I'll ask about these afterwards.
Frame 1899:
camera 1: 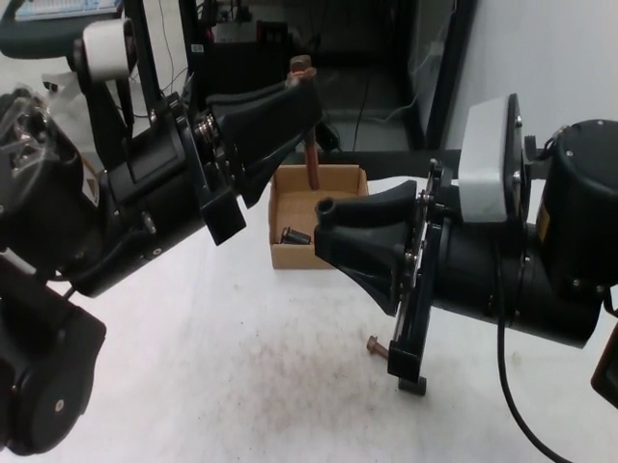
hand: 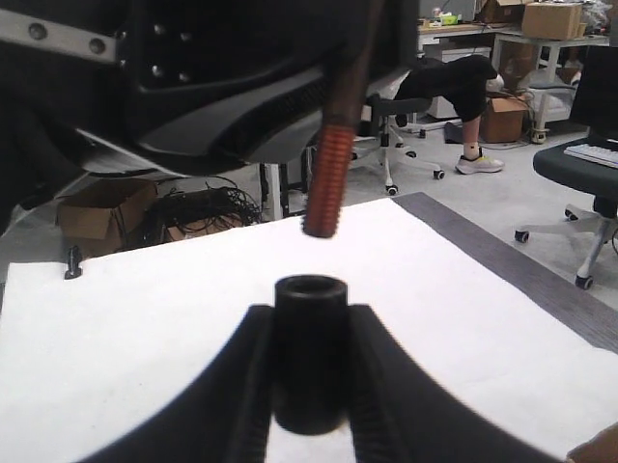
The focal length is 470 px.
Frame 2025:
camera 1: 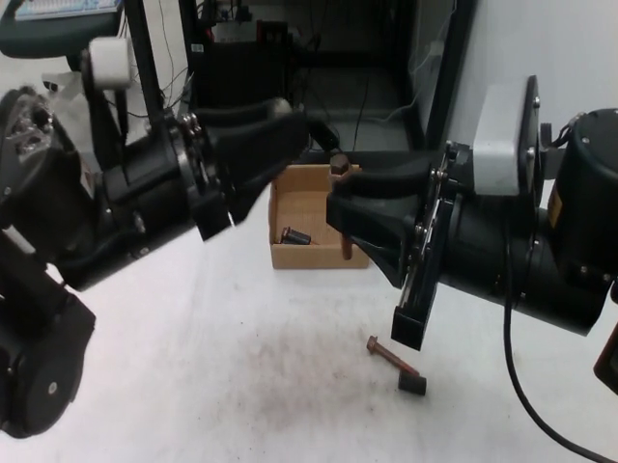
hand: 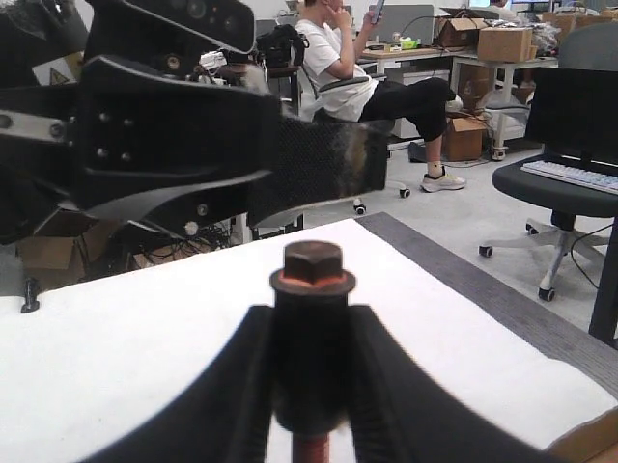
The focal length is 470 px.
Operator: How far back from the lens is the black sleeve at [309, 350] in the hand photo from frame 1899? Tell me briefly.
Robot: Somewhere near 10.6cm.
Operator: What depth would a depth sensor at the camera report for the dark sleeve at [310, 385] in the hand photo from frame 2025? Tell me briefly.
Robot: About 10.7cm from the camera.
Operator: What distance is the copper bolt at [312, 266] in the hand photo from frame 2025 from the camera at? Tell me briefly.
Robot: It's about 10.6cm away.
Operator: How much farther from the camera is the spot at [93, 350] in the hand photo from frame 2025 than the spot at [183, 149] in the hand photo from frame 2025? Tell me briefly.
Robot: The gap is 40.9cm.
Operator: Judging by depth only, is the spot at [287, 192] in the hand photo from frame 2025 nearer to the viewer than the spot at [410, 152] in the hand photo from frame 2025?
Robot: Yes.
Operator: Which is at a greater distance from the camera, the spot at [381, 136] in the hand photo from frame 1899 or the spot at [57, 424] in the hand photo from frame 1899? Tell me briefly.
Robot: It's the spot at [381, 136] in the hand photo from frame 1899.
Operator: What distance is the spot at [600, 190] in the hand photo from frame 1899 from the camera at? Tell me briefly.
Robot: I'd say 156.9cm.
